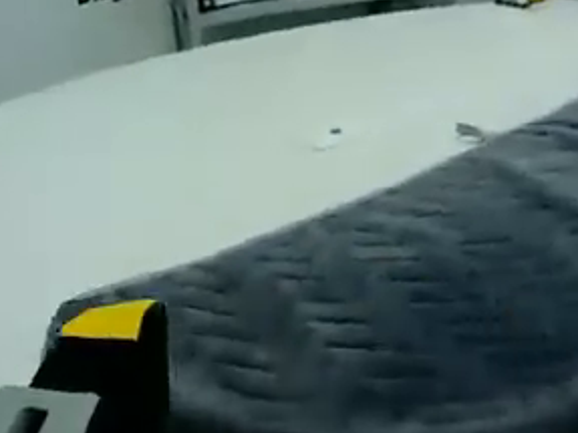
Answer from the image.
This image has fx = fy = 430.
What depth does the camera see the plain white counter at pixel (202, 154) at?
38.3 centimetres
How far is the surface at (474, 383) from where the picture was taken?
15.0 centimetres
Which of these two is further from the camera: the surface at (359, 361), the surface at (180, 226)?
The surface at (180, 226)
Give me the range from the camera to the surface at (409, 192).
27.6 centimetres
